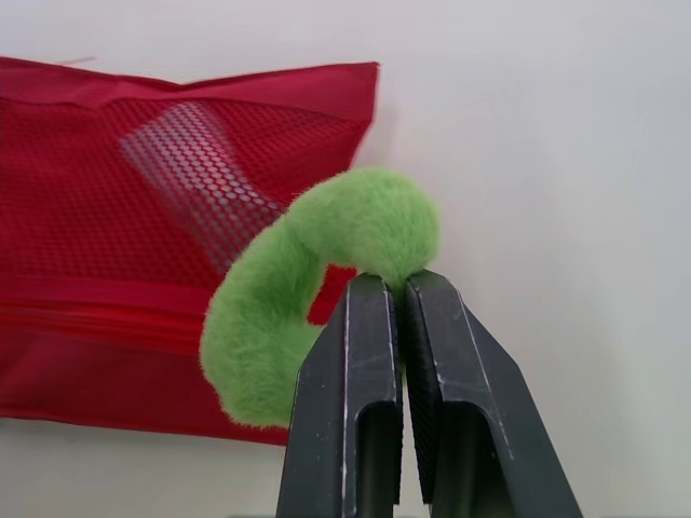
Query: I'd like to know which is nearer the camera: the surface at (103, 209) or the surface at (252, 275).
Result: The surface at (252, 275), by the look of it.
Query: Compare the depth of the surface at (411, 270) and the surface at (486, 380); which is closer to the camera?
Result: the surface at (486, 380)
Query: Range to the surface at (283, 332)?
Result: The camera is 98 millimetres from the surface at (283, 332).
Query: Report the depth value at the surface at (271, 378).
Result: Roughly 91 millimetres.
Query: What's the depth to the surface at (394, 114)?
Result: Approximately 251 millimetres.
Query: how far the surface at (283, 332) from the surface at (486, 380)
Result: The distance is about 51 millimetres.
